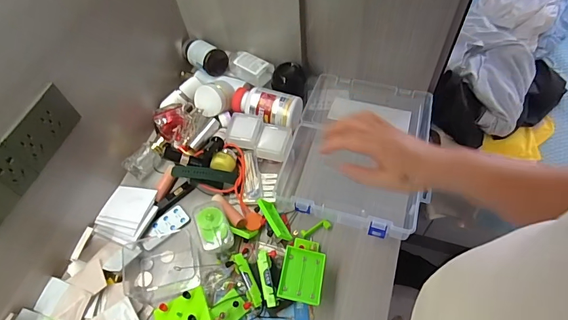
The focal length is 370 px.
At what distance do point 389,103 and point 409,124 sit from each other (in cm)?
5.6

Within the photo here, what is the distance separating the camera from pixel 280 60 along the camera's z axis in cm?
75.9

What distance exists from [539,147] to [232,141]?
77.1 cm

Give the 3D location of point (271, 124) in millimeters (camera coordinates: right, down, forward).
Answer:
(-23, -65, 671)

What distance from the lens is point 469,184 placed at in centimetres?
39.9

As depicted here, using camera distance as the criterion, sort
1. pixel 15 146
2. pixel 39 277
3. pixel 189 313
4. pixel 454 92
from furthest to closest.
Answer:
pixel 454 92 → pixel 39 277 → pixel 189 313 → pixel 15 146

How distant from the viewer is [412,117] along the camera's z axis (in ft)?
2.34

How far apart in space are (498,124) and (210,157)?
68.2 centimetres

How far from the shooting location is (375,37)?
74.6 centimetres

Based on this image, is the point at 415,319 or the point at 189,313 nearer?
the point at 415,319

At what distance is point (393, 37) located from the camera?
0.74 meters

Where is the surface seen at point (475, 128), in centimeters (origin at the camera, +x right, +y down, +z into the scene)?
(45.9, -7.5, 88.8)

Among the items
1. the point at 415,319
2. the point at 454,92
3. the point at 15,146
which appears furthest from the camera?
the point at 454,92

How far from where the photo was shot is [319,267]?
546mm

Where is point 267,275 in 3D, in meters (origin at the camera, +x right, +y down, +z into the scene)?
(-0.023, 0.167, 0.537)

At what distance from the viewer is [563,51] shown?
1069 mm

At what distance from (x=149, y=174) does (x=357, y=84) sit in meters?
0.44

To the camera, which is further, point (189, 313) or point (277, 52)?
point (277, 52)

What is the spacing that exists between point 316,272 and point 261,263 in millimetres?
82

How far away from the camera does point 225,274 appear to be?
55.7 cm

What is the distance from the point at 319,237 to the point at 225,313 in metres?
0.18

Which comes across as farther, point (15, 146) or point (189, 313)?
point (189, 313)

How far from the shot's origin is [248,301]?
21.04 inches
